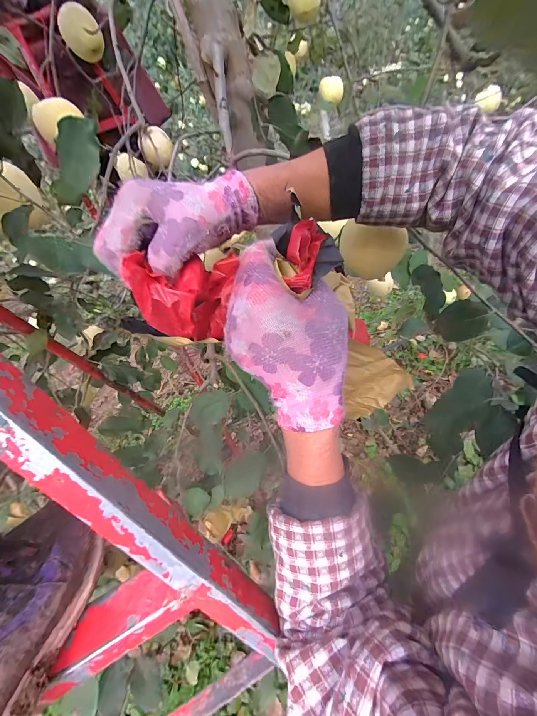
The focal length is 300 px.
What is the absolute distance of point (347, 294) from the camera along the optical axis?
0.850 ft

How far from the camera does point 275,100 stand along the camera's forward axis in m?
0.616

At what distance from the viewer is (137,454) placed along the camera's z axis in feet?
2.445

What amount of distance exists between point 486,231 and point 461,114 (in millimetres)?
115

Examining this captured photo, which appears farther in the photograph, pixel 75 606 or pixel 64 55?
pixel 64 55

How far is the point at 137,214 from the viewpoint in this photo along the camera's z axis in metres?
0.246

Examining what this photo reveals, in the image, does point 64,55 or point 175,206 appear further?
point 64,55

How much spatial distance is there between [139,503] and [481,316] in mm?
415

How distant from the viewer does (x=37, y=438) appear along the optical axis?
17.3 centimetres

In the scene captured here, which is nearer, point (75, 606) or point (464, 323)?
point (75, 606)

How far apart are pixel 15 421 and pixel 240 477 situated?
38.7 cm

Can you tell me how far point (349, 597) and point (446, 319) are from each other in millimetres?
322

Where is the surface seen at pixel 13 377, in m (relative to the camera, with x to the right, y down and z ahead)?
(-0.150, 0.012, 0.188)

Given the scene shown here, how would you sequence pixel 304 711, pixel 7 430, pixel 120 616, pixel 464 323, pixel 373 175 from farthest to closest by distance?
pixel 464 323, pixel 373 175, pixel 120 616, pixel 304 711, pixel 7 430

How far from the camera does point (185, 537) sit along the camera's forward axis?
0.230 metres

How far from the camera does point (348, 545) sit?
23.2 cm

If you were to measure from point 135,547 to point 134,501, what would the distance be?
2.8 cm

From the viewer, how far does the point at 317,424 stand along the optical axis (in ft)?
0.714

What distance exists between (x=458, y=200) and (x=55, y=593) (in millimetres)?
457

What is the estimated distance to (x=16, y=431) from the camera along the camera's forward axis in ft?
0.552

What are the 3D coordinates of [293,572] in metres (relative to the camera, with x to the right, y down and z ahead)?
(0.022, 0.177, 0.240)

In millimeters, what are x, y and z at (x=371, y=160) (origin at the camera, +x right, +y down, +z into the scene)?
(93, -174, 265)

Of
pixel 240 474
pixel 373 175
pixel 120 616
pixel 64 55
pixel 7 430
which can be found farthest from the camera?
pixel 64 55
